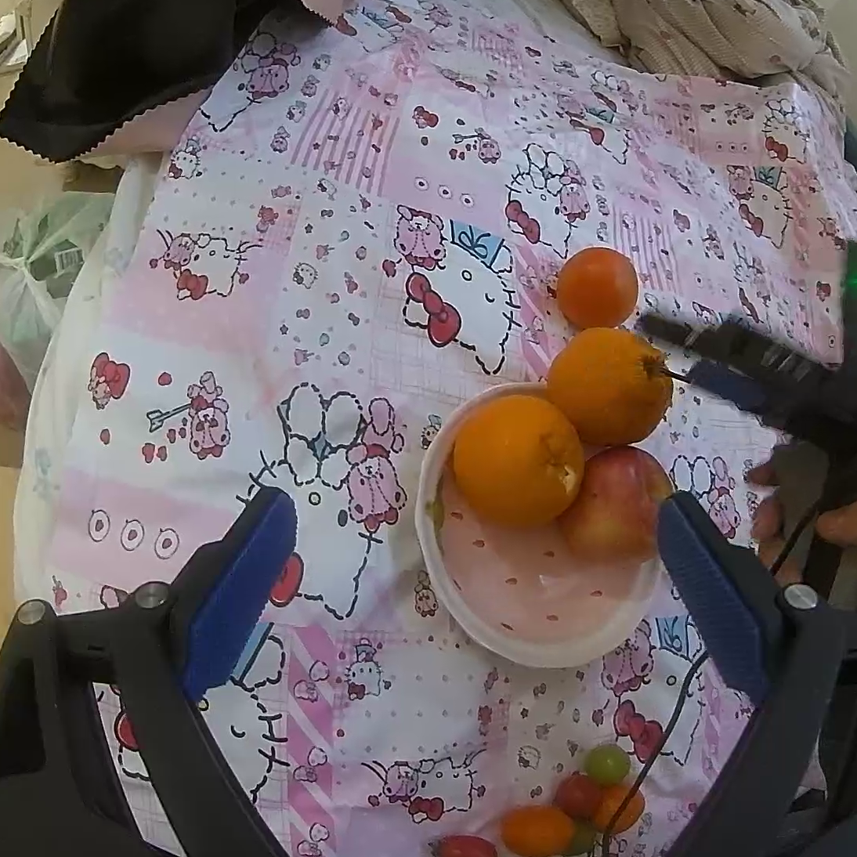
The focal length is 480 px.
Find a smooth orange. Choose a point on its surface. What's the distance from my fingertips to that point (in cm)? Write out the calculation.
Where the fingertips would meet: at (474, 488), depth: about 13.1 cm
Smooth orange: at (519, 461), depth: about 26.8 cm
Forward = object depth - fingertip depth = 26.8 - 13.1 = 13.7 cm
Right of the fingertips: about 2.5 cm
Down from the fingertips: about 2.1 cm
Straight-line distance = sqrt(forward^2 + right^2 + down^2) = sqrt(13.7^2 + 2.5^2 + 2.1^2) = 14.1 cm
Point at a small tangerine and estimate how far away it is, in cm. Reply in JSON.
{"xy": [598, 288], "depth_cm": 38.8}
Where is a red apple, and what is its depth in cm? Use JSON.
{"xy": [617, 504], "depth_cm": 28.2}
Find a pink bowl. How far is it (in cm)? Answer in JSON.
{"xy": [535, 637], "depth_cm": 27.6}
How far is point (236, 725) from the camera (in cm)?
18.0
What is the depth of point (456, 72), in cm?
49.2
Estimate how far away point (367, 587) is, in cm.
24.9
